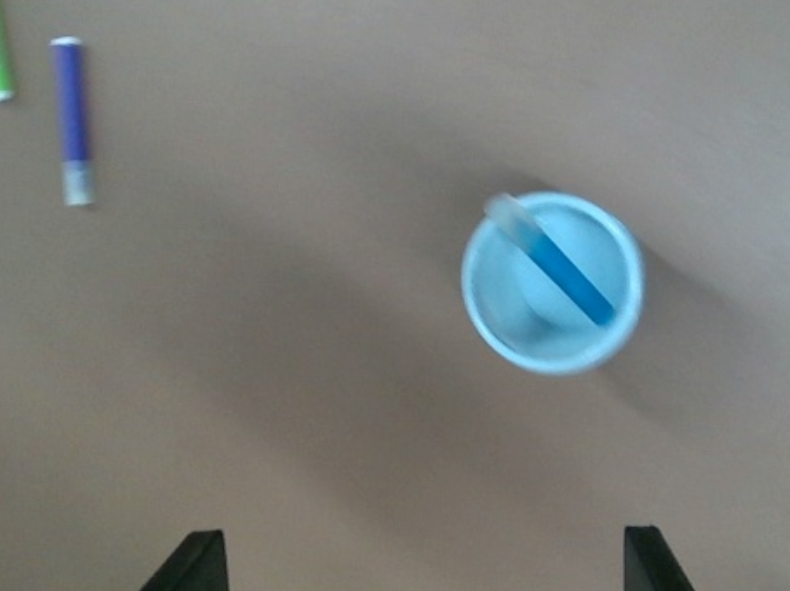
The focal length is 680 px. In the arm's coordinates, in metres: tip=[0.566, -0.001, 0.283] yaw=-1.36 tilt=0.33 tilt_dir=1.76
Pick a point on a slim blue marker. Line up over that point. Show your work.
Slim blue marker: pixel (569, 270)
Where the gripper would land: (566, 372)
Offset right in the picture ≈ -0.006 m
Offset up in the picture ≈ 0.048 m
Picture right, in the arm's axes = (cos(yaw), sin(yaw)) = (cos(-1.36), sin(-1.36)) = (0.209, -0.978)
Picture up, in the arm's axes = (-sin(yaw), cos(yaw)) = (0.978, 0.209)
Move = offset right × picture right + offset up × picture up = -0.006 × (0.209, -0.978) + 0.048 × (0.978, 0.209) = (0.046, 0.016) m
New position = tip + move = (0.566, -0.001) + (0.046, 0.016) = (0.612, 0.015) m
Length of the move = √(0.046² + 0.016²) = 0.049 m
Lined up before the move (within 0.02 m)? 0.049 ≥ 0.02, so no
